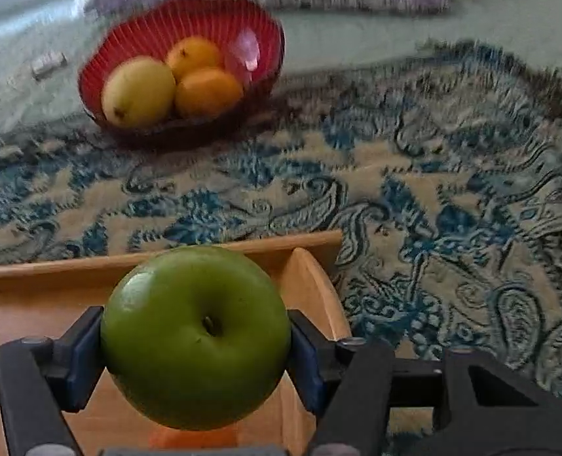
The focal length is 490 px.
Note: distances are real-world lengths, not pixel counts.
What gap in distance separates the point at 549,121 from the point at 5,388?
1.474 ft

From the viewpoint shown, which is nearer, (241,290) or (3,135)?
(241,290)

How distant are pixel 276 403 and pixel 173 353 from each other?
13.6 centimetres

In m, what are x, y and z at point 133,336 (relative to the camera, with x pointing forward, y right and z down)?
(0.107, -0.033, 0.025)

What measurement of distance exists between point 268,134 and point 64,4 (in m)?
1.096

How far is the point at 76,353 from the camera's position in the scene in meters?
0.095

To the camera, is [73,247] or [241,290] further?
[73,247]

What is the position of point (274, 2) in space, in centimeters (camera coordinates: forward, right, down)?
(73.4, -0.2, -36.4)

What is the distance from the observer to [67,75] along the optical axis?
0.667 meters

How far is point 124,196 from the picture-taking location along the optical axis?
1.256 ft

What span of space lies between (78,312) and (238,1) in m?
0.384

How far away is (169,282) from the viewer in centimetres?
11.2

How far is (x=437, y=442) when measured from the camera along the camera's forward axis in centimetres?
6.2

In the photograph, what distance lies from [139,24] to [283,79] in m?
0.180

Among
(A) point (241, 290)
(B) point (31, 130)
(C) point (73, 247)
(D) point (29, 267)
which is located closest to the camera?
(A) point (241, 290)

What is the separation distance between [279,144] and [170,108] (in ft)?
0.399

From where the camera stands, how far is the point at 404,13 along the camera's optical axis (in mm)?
677

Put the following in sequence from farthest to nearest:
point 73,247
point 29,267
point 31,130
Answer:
point 31,130 > point 73,247 > point 29,267

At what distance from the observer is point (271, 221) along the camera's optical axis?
1.127 ft

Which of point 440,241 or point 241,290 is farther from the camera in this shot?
point 440,241

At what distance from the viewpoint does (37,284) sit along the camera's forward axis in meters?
0.297

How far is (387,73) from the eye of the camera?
50.5 centimetres

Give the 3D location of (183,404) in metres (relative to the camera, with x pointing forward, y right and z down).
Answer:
(0.107, -0.021, 0.042)
